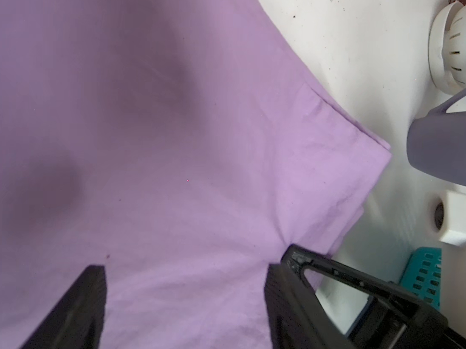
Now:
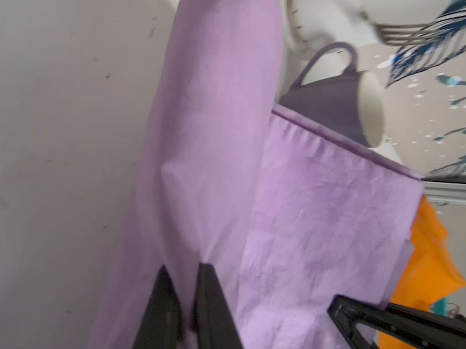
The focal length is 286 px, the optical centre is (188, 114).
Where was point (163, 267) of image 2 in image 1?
moved
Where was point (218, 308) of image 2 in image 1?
on the gripper
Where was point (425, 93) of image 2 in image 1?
out of view
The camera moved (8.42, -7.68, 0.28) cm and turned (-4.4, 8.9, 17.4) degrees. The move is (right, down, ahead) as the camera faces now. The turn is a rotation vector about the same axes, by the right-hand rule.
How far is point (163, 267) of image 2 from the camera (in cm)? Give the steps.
In image 1: it moved, so can't triangulate
Depth by eye ≈ 8.5 cm
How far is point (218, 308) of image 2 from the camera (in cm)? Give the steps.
In image 1: it moves with the camera, so can't triangulate
Depth by eye ≈ 7.2 cm
